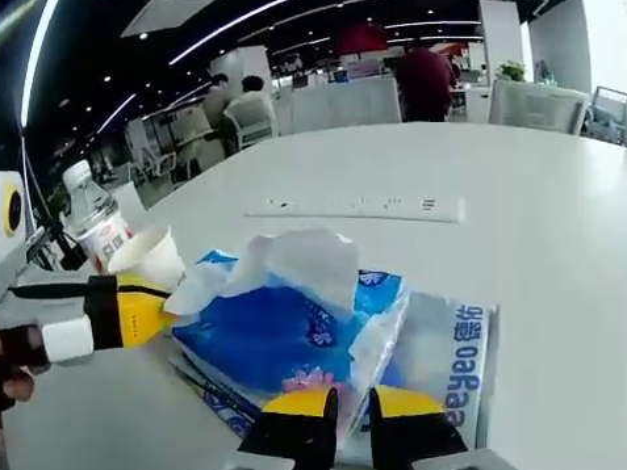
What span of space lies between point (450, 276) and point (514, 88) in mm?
936

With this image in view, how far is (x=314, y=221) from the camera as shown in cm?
34.0

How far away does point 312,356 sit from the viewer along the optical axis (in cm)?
11.9

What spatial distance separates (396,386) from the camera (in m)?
0.125

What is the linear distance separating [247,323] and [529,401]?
0.164 metres

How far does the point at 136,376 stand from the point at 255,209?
0.972 ft

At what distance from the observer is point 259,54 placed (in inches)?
171.68

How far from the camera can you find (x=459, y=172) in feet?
1.243

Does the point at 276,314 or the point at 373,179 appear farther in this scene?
the point at 373,179

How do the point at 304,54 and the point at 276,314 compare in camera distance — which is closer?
the point at 276,314

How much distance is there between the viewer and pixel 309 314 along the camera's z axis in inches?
4.85

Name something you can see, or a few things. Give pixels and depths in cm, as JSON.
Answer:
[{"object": "cup", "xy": [153, 256], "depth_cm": 20.1}, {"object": "paler flat pack", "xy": [455, 357], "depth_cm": 12.3}]

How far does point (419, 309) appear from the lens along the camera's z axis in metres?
0.165

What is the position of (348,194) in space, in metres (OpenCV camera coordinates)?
(0.049, -0.056, 0.385)

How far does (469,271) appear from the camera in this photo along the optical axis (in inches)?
7.92

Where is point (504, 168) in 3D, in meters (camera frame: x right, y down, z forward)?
(0.305, -0.118, 0.368)

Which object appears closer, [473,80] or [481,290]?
[481,290]

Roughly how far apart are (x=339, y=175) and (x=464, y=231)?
0.261m
